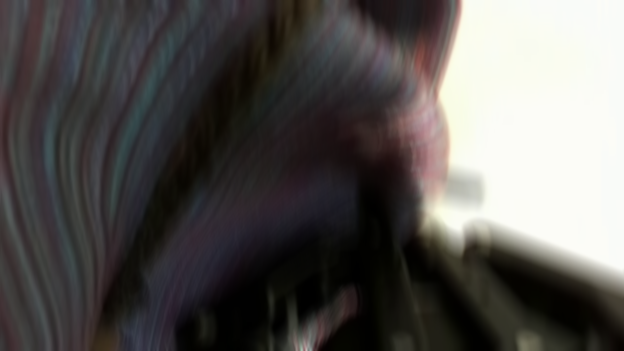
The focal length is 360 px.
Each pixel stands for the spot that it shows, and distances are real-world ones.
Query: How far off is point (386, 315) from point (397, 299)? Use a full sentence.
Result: Point (386, 315) lies at a distance from point (397, 299) of about 0.008 m.
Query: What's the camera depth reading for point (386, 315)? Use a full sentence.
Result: The camera depth at point (386, 315) is 0.079 m.
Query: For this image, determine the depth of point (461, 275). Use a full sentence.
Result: The depth of point (461, 275) is 0.095 m.
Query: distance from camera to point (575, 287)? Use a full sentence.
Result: The depth of point (575, 287) is 0.097 m.
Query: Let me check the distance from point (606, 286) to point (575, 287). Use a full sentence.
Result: The distance separating point (606, 286) and point (575, 287) is roughly 0.008 m.
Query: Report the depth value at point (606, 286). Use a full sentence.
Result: Point (606, 286) sits 0.097 m from the camera.
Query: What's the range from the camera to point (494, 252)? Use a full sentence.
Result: The z-distance from the camera to point (494, 252) is 0.113 m.
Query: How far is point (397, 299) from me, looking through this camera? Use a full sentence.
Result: The camera sees point (397, 299) at a depth of 0.086 m.
